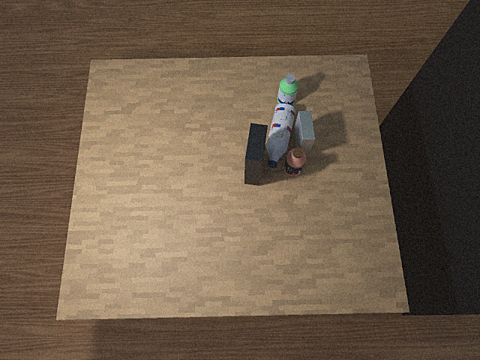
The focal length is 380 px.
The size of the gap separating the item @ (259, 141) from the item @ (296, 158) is 70 mm.
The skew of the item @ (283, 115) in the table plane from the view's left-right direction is 76 deg.
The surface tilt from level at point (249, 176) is 90 deg.
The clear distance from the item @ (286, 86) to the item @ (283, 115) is 27 mm.
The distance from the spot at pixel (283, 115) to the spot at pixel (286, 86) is 90 mm.
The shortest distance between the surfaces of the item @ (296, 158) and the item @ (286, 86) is 195 mm.
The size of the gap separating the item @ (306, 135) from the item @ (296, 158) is 16 mm.
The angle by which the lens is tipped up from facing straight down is 20 deg.
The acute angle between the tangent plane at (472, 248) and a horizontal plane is 90 deg.
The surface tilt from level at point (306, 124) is 0 deg.
